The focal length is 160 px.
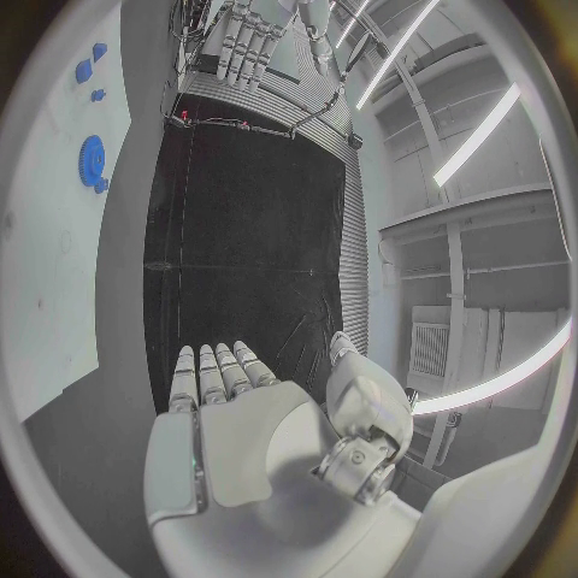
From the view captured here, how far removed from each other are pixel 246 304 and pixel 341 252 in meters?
0.956

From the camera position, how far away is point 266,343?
1.018 m

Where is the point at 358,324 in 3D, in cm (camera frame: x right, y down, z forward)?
(77.7, 29.9, 158.4)

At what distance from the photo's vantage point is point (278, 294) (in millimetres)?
1073

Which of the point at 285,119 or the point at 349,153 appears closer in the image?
the point at 285,119

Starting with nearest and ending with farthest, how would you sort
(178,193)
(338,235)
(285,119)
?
(178,193) → (285,119) → (338,235)

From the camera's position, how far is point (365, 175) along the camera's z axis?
179.2cm

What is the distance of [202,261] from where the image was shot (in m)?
0.868

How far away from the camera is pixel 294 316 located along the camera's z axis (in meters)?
1.125

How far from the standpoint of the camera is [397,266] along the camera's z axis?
1.897m

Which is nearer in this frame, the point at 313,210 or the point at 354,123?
the point at 313,210

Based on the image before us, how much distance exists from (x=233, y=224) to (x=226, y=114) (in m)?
0.593

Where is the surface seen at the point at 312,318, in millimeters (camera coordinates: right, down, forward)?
(215, 179, 1207)

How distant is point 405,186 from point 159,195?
2.892m

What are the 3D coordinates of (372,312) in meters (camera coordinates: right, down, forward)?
(1.006, 0.215, 1.679)

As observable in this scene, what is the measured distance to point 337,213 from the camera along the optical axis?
1.357 meters

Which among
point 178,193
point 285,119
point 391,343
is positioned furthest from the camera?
point 391,343

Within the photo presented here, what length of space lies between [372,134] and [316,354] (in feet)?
9.283

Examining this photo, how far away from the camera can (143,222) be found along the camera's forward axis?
426 millimetres

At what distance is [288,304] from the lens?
110.5 cm

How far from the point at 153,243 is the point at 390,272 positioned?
235.2 centimetres

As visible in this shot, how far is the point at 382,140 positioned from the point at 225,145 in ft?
9.167

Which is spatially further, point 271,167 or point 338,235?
point 338,235
